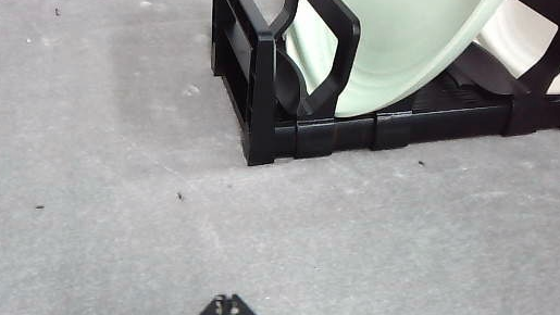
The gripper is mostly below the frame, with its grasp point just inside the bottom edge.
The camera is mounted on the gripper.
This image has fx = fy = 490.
How far apart are the jaw tips and the black plate rack at (475, 98)? Reply in plain English.
Measured from the fingertips, the black plate rack at (475, 98) is 27.9 cm away.

